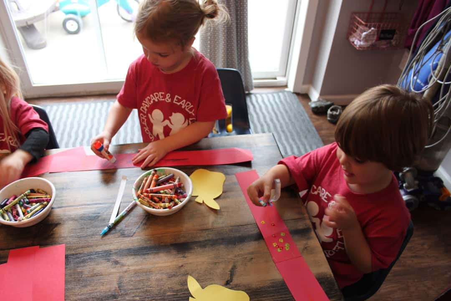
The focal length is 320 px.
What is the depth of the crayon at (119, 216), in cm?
81.8
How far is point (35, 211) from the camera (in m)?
0.81
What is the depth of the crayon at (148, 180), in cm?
89.6
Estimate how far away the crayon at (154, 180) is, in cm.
89.5
